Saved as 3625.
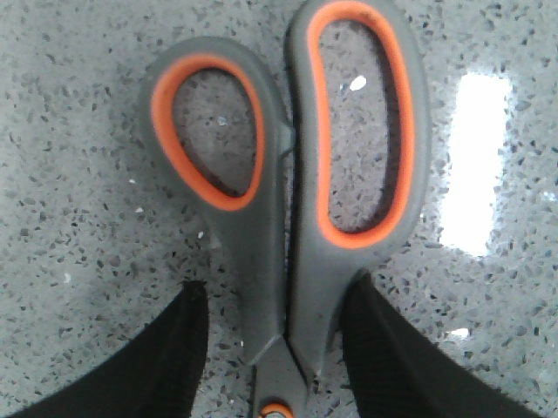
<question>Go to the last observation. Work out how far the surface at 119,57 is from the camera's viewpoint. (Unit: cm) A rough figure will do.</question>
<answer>13 cm.</answer>
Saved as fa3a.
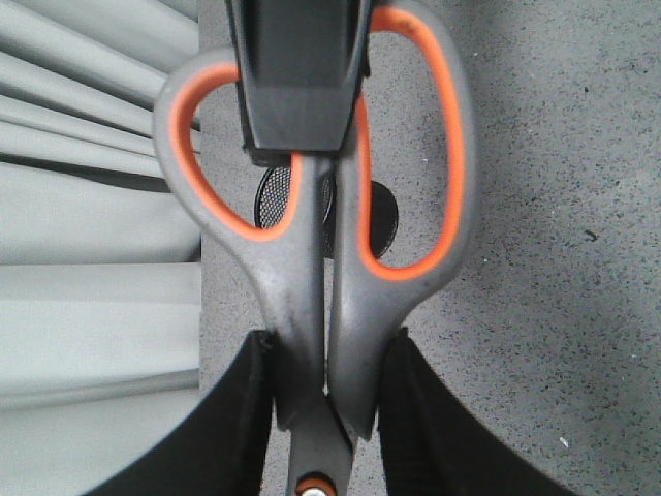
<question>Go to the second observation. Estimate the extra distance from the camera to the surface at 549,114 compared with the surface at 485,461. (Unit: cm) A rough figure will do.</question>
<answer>31 cm.</answer>
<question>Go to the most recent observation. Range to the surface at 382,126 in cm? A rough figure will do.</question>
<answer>48 cm.</answer>
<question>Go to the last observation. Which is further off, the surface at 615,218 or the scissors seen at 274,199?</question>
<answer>The scissors seen at 274,199.</answer>
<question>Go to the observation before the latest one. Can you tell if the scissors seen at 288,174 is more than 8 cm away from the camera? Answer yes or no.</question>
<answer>Yes.</answer>
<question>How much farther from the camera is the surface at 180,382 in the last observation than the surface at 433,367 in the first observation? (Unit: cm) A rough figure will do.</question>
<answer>54 cm.</answer>
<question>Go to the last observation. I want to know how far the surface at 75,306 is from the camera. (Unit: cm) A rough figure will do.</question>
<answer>50 cm.</answer>
